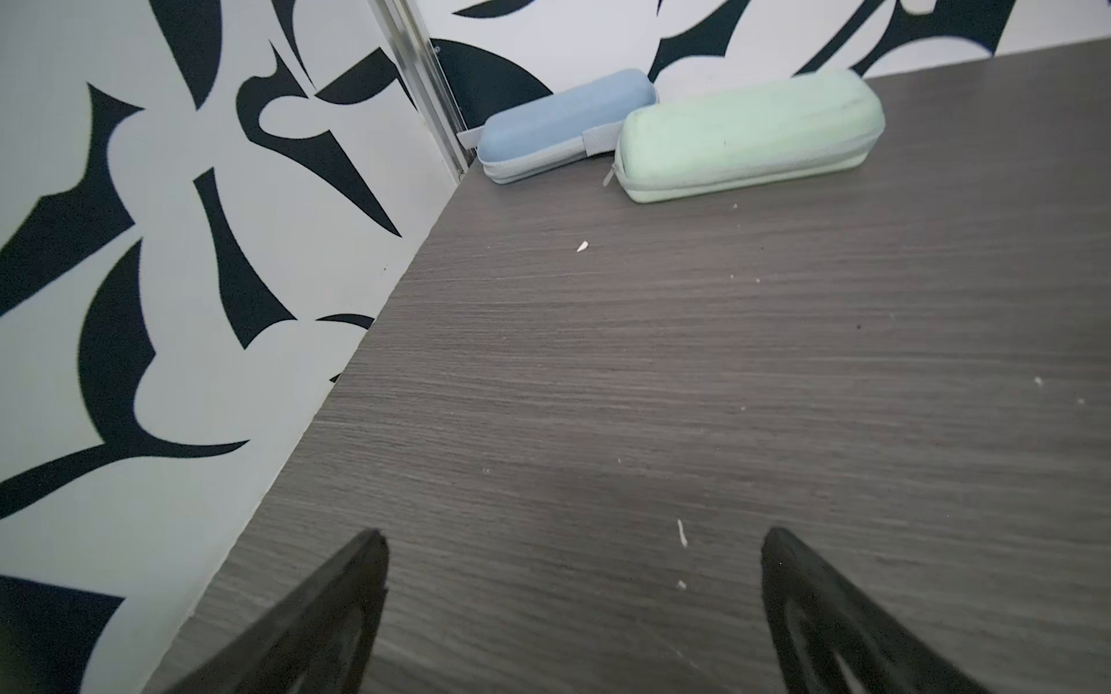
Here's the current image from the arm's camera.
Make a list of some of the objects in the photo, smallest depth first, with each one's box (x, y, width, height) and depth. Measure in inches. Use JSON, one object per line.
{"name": "light green pencil case", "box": [613, 71, 272, 131], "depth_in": 9.9}
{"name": "blue pencil case", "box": [477, 69, 180, 115], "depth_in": 14.4}

